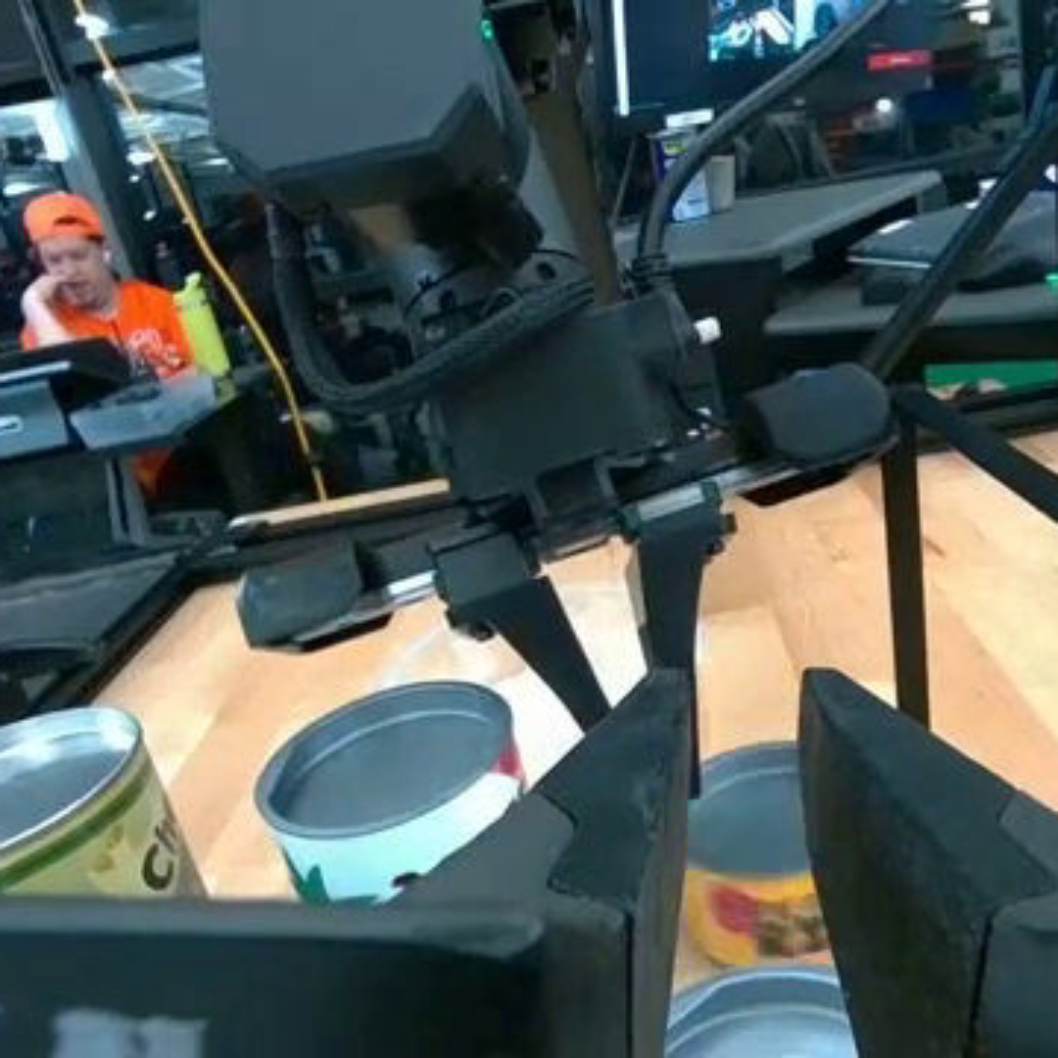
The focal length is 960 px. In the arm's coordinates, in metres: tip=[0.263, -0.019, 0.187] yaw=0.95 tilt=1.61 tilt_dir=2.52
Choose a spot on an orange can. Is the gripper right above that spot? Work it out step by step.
Orange can: pixel (753, 915)
Going straight down, the gripper lands: below the image
Error right in the image: about -0.002 m
Error up in the image: about 0.118 m
Image right, in the arm's axes = (cos(yaw), sin(yaw)) = (cos(0.95), sin(0.95)) = (0.582, 0.813)
Image up, in the arm's axes = (-sin(yaw), cos(yaw)) = (-0.813, 0.582)
Move = error right * image right + error up * image up = -0.002 * (0.582, 0.813) + 0.118 * (-0.813, 0.582) = (-0.097, 0.067) m
Target = tip + move = (0.263, -0.019) + (-0.097, 0.067) = (0.166, 0.048) m
Distance to move = sqrt((-0.097)^2 + 0.067^2) = 0.118 m
Lined up (within 0.02 m)? 0.118 >= 0.02, so no
